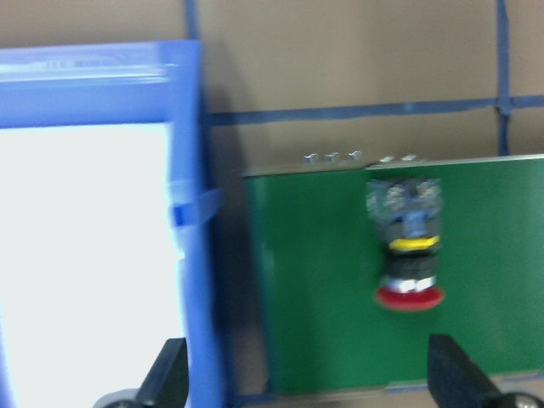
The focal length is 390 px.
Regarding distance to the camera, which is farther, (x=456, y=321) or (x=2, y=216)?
(x=2, y=216)

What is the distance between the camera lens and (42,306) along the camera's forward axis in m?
0.289

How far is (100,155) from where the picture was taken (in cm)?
28.3

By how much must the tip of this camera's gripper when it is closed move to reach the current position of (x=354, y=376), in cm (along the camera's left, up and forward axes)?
(-4.1, -5.6, 10.1)

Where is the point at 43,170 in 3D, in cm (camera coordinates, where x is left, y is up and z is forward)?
(16.5, 2.5, 28.2)

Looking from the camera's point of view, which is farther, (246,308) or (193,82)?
(246,308)

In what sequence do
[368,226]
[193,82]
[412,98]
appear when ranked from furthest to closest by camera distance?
[412,98] > [368,226] > [193,82]

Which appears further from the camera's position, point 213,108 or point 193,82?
point 213,108

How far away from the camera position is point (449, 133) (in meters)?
0.324

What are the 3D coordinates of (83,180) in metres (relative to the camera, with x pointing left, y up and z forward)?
(0.137, 0.018, 0.283)

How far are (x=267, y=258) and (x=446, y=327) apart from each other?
5.02 inches

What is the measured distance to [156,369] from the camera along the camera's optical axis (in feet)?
0.401

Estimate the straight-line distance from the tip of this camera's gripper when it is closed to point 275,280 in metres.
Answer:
0.096

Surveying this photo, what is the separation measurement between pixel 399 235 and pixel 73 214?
0.745ft

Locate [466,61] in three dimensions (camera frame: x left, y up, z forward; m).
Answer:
(-0.156, 0.117, 0.319)

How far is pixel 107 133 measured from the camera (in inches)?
11.16

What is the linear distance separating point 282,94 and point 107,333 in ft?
0.744

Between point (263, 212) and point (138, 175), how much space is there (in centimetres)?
10.0

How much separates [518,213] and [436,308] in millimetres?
82

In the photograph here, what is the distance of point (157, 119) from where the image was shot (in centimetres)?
28.3

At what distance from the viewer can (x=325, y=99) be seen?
1.041 ft

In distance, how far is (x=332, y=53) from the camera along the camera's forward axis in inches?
12.36

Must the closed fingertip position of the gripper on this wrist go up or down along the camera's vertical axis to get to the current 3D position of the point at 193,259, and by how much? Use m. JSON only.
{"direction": "up", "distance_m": 0.032}

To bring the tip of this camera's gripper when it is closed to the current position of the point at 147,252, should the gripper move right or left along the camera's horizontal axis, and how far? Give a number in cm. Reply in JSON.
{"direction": "left", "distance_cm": 10.5}

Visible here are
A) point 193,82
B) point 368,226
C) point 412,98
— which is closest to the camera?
point 193,82

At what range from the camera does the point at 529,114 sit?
325 millimetres

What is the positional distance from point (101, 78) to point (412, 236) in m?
0.216
